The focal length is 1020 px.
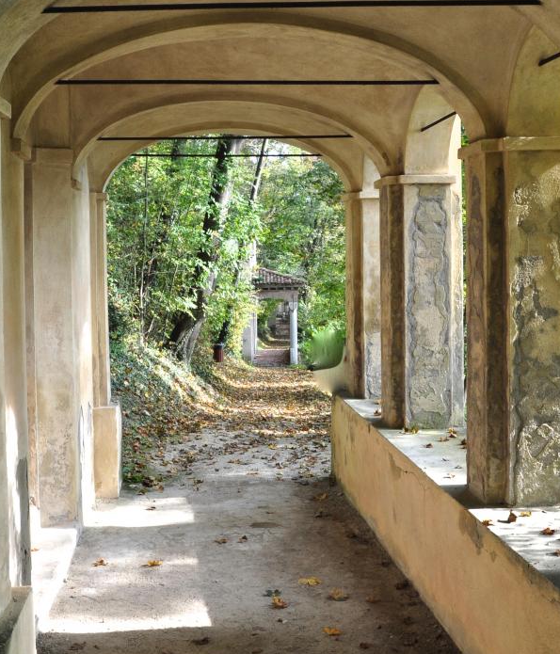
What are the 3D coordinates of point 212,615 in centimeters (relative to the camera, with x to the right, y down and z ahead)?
(-51, 217, 765)

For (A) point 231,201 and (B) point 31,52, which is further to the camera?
(A) point 231,201

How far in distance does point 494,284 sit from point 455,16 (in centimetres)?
178

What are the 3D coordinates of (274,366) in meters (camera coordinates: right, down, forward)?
(-0.20, 1.38, 35.67)

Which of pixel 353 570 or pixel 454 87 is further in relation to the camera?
pixel 353 570

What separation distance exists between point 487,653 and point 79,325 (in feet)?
18.8

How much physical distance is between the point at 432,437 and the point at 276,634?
111 inches

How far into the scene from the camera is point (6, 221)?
6.16 m

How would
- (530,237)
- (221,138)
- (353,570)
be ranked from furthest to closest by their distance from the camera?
(221,138) → (353,570) → (530,237)

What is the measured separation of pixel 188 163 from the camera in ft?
63.9

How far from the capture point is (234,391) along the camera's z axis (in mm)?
24861

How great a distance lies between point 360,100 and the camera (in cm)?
990

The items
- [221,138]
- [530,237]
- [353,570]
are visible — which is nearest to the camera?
[530,237]

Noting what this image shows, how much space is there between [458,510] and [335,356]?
16865 millimetres

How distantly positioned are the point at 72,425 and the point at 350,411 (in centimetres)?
325

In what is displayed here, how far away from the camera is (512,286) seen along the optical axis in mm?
6664

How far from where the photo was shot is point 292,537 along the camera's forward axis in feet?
33.3

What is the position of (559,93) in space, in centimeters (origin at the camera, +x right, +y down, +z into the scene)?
(179, -149, 658)

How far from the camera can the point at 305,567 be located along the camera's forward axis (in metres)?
9.05

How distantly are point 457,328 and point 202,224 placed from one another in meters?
11.2

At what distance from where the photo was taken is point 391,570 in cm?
877

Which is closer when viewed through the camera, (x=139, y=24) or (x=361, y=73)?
(x=139, y=24)

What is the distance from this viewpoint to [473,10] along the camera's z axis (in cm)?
666
